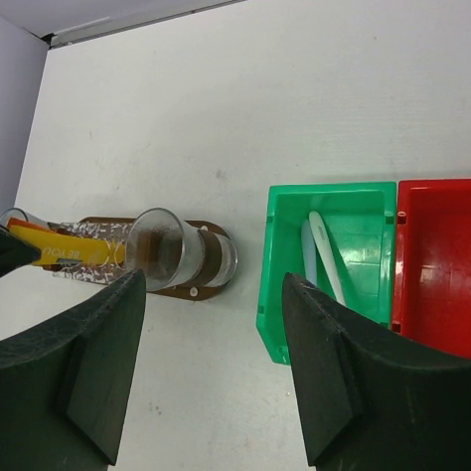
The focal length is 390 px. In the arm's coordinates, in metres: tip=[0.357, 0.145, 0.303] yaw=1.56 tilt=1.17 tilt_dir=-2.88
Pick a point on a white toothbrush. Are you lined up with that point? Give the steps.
White toothbrush: at (319, 232)
Spot straight below the gripper: (371, 306)
Offset right in the image: about -0.045 m
Offset up in the image: about 0.080 m
Image right, in the arm's axes = (cos(yaw), sin(yaw)) = (cos(1.56), sin(1.56)) = (0.011, 1.000)
Image up, in the arm's axes = (-sin(yaw), cos(yaw)) = (-1.000, 0.011)
Move = offset right * image right + offset up * image up = -0.045 * (0.011, 1.000) + 0.080 * (-1.000, 0.011) = (-0.080, -0.044) m
Target = tip + move = (0.357, 0.145) + (-0.080, -0.044) = (0.277, 0.101) m
Distance to move = sqrt((-0.080)^2 + (-0.044)^2) = 0.091 m
Lined up (within 0.02 m)? 0.091 >= 0.02, so no
